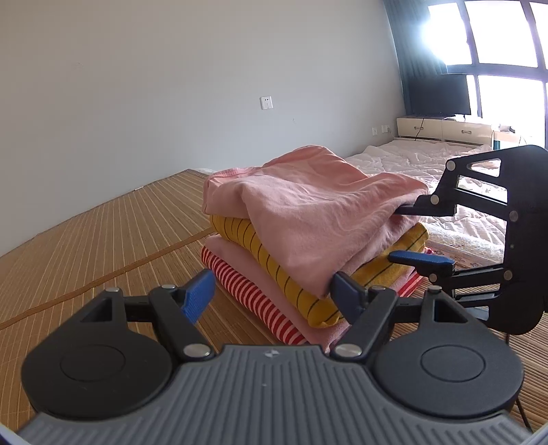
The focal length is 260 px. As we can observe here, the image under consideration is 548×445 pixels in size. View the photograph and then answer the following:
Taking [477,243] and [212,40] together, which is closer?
[477,243]

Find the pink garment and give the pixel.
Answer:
[308, 212]

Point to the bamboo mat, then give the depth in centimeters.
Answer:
(86, 240), 69.2 centimeters

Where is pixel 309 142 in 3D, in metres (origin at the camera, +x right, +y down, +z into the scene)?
(0.278, -0.582, 1.928)

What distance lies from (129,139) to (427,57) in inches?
123.94

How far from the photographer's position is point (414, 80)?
2434 mm

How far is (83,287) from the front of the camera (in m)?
0.428

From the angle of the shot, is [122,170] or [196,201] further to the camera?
[122,170]

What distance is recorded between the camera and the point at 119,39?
3.149 ft

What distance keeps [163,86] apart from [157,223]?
95.2cm

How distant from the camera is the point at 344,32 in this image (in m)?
1.911

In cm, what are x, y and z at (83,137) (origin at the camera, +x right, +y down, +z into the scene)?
(-99.1, -41.2, 101.2)

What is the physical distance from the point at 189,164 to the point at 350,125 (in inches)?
58.92

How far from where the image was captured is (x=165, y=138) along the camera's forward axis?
129.6cm

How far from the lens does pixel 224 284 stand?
1.149ft

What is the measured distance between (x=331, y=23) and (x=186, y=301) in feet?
8.353

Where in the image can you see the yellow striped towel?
[290,288]

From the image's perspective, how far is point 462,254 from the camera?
1.049 feet

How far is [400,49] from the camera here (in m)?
2.395
